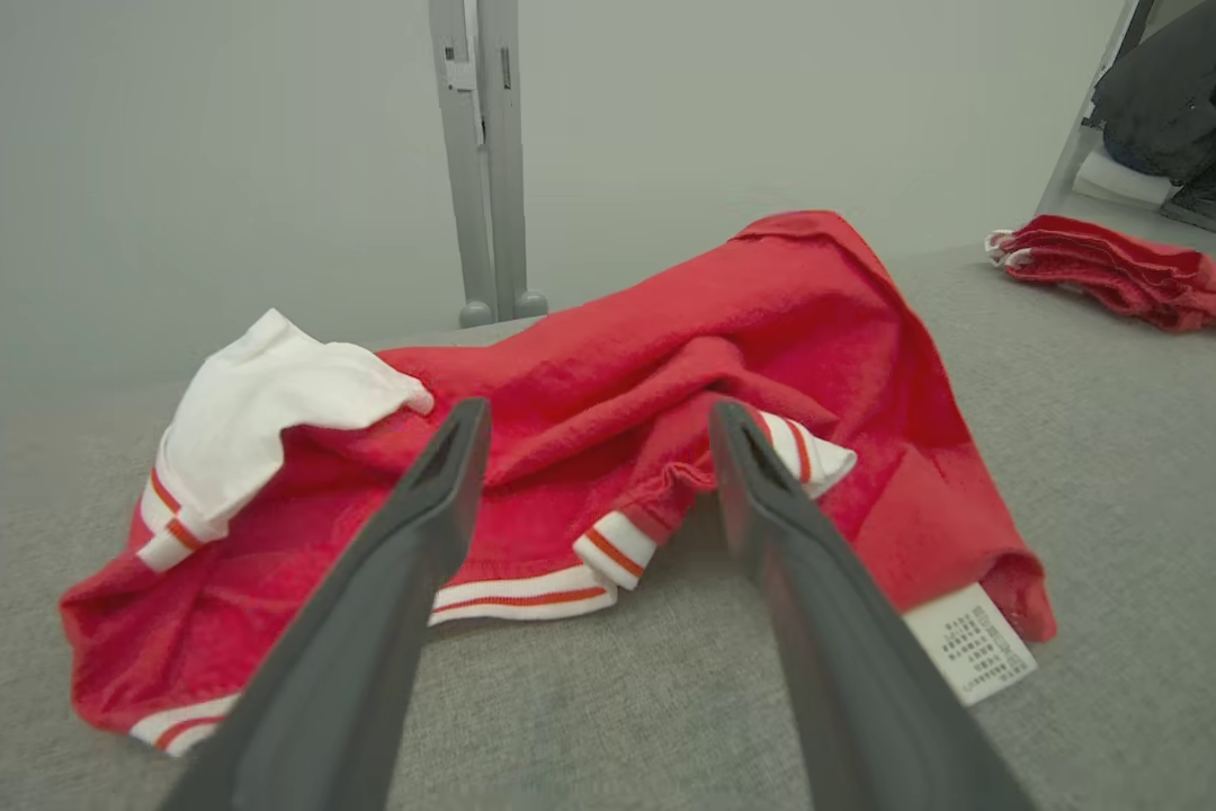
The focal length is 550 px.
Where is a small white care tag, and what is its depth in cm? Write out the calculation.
Location: (975, 649)
Edges: (940, 597), (1003, 688)
Size in the image = √((1003 − 940)² + (688 − 597)²) = 111 px
Real size ≈ 3.1 cm
Distance = focal length × real size ÷ size in the image = 550 × 3.1 ÷ 111 = 15.4 cm
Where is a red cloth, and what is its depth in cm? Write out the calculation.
Location: (1155, 283)
Edges: (1127, 315), (1152, 242)
Size in the image = √((1152 − 1127)² + (315 − 242)²) = 77 px
Real size ≈ 5.0 cm
Distance = focal length × real size ÷ size in the image = 550 × 5.0 ÷ 77 = 35.7 cm
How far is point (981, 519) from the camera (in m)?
0.173
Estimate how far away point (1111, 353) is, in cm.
33.2
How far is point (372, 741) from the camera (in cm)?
6.0
